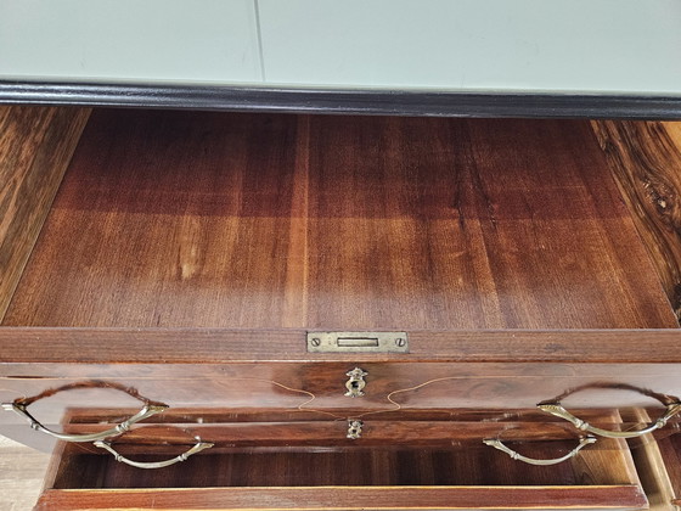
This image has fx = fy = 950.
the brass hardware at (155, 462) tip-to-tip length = 12.0cm.
